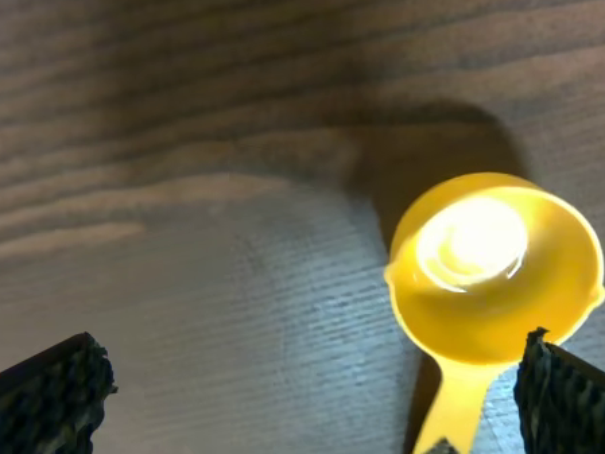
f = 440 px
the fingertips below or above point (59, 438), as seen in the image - above
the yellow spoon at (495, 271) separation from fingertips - 95 mm
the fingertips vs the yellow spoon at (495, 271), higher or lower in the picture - lower
